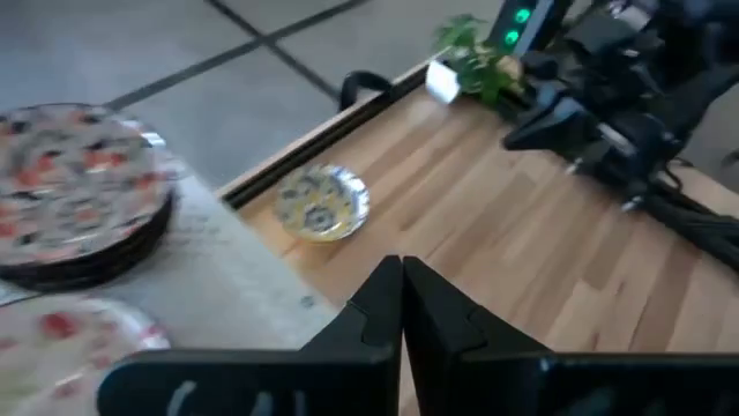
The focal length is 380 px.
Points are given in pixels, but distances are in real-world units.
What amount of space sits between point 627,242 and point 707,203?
199 mm

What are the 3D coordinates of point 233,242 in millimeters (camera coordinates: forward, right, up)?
(314, -116, -26)

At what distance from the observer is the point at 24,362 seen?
20.8 cm

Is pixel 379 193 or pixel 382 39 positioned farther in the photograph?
pixel 382 39

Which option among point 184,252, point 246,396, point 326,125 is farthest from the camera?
point 326,125

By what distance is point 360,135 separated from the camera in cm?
61.8

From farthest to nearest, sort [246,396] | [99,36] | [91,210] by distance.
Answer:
1. [99,36]
2. [91,210]
3. [246,396]

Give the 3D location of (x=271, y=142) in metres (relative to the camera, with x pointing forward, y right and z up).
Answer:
(1.636, -0.438, 0.299)

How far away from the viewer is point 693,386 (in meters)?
0.036

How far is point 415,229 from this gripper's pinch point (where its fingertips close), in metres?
0.428

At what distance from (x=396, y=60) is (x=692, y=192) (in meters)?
1.702

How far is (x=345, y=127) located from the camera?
0.611 metres

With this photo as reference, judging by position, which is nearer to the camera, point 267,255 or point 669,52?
point 267,255

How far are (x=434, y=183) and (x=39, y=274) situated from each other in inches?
18.77

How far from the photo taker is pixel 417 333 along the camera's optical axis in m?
0.084

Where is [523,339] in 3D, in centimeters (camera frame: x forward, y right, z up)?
(6.3, 2.5, -2.2)

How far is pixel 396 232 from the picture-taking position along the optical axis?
0.526 m

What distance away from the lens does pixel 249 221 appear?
501mm

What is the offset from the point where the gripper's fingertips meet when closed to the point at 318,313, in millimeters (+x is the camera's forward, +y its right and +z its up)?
(183, -52, -61)

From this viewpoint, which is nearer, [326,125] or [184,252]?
[184,252]

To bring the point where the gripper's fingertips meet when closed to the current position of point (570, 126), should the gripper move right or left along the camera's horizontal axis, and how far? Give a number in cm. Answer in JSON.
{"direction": "right", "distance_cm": 18.8}

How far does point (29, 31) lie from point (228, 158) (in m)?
1.283

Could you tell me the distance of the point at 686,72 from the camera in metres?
0.354

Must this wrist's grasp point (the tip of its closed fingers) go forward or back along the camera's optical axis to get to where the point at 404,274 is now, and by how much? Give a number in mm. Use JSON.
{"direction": "back", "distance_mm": 18}

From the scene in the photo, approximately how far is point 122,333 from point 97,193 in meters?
0.113

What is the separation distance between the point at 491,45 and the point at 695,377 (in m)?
0.705

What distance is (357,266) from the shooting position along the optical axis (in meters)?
0.489
